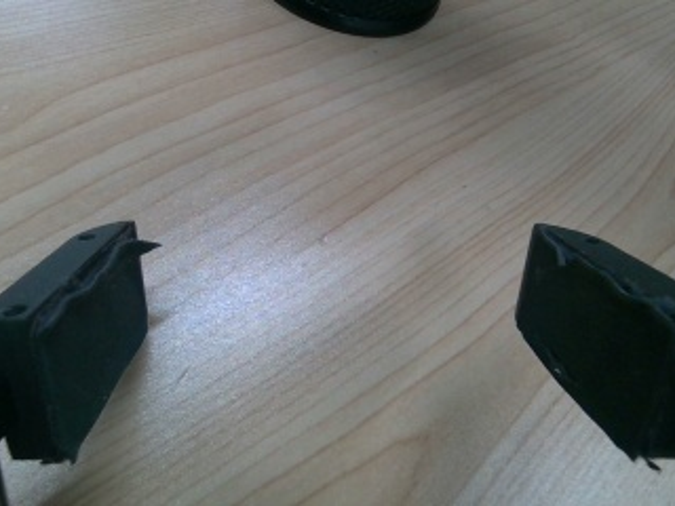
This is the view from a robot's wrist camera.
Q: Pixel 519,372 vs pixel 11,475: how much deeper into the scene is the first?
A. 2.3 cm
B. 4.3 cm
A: B
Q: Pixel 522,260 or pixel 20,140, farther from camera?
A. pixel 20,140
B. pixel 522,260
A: B
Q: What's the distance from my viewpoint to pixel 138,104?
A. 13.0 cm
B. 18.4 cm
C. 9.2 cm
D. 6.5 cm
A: A
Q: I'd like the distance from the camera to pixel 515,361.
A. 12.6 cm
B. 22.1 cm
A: A
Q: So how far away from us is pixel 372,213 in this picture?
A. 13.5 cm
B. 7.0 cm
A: A
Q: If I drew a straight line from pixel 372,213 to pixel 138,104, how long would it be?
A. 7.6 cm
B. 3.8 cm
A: A
